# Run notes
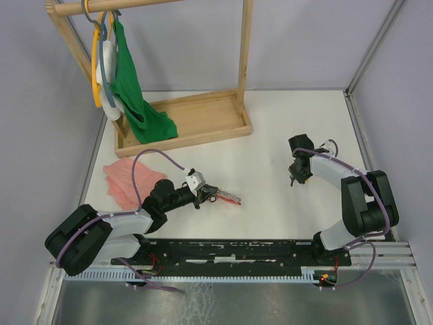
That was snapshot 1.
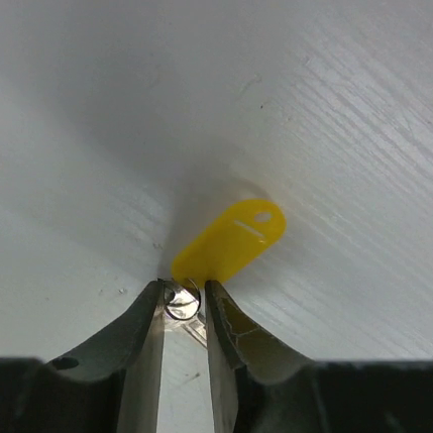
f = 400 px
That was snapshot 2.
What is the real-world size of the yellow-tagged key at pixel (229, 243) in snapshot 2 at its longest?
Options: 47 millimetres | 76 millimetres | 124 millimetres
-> 47 millimetres
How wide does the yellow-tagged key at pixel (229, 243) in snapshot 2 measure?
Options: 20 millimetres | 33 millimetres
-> 20 millimetres
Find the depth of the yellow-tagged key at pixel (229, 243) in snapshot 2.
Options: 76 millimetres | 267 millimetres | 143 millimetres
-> 143 millimetres
